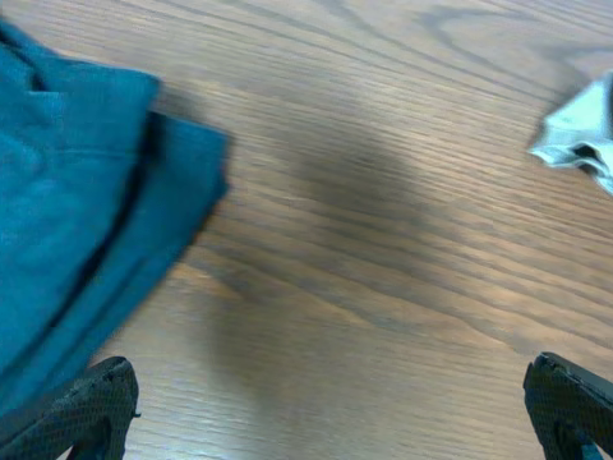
**Check whether the distance from the camera to pixel (521, 346) is below 10 cm.**
no

**Check whether the distance from the camera to pixel (40, 114) is below 50 cm.**
yes

**Check whether the distance from the camera to pixel (12, 113) is below 20 cm.**
no

**Check whether the distance from the camera to pixel (180, 277) is below 60 cm.**
yes

**Check whether the distance from the camera to pixel (90, 265) is below 27 cm.**
yes

**Check whether the distance from the camera to pixel (189, 197) is below 50 cm.**
yes

**Report the depth value at pixel (475, 373). Round it.**
23 cm

